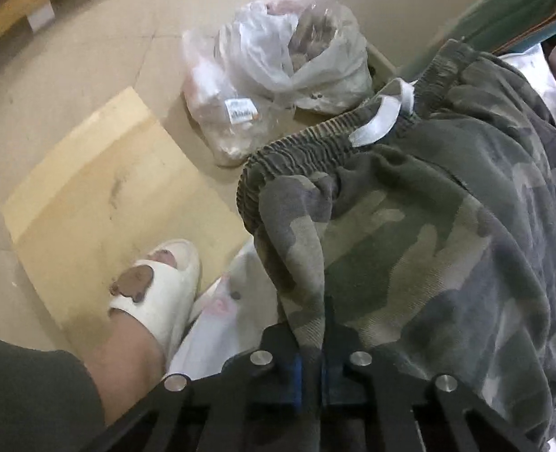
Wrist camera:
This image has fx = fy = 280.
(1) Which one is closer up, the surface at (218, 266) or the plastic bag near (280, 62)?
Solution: surface at (218, 266)
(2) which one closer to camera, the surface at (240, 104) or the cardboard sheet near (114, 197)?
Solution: cardboard sheet near (114, 197)
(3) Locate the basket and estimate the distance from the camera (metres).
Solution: Basket not visible.
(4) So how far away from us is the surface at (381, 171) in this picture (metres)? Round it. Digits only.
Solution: 0.14
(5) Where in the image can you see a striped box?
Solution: Striped box not found.
